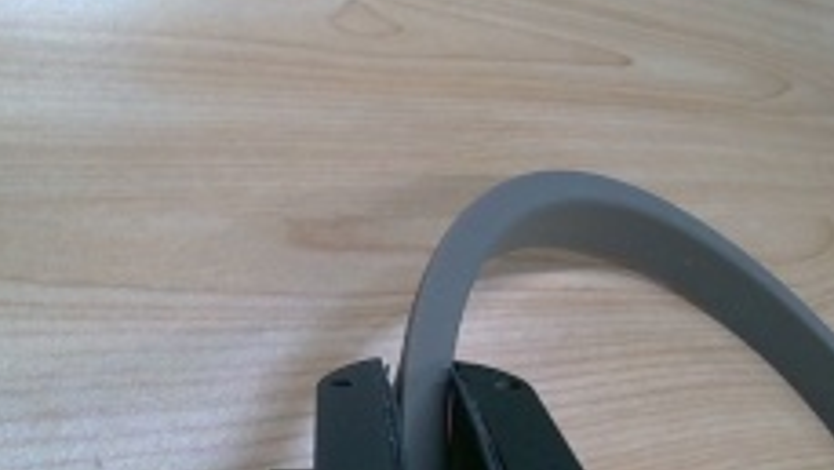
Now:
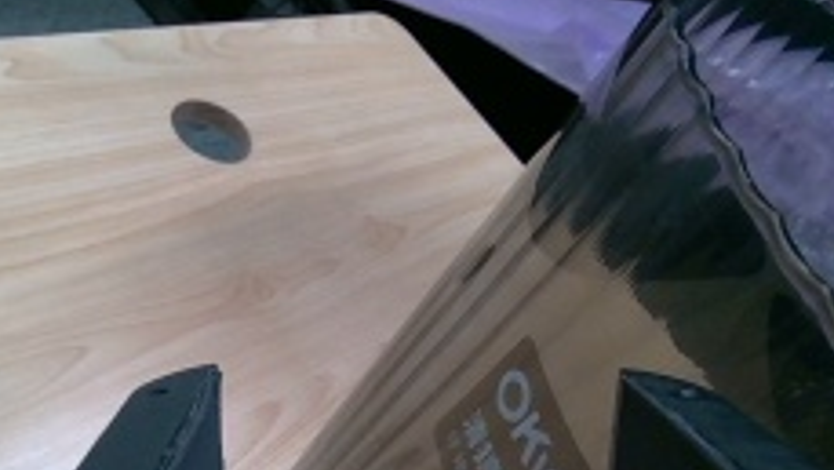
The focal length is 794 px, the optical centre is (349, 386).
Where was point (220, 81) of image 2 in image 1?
out of view
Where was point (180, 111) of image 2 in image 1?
out of view
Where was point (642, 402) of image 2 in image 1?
on the gripper
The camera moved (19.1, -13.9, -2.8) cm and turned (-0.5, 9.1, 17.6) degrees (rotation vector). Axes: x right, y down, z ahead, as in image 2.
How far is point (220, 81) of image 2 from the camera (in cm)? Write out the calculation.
In image 1: out of view, so can't triangulate
Depth ≈ 48.9 cm
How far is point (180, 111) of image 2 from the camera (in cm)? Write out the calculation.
In image 1: out of view, so can't triangulate
Depth ≈ 45.6 cm
